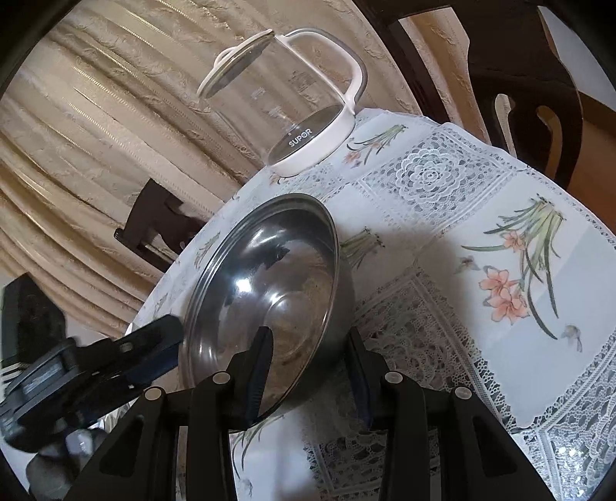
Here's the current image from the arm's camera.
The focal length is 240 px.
Is there a shiny steel bowl in view? yes
quick q: the spot at pixel (444, 304) farther from cam than the spot at pixel (158, 168)? no
Please report the distance between the lens and the spot at pixel (174, 418). Give it in millimetres. 63 mm
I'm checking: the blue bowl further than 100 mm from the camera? blue bowl not found
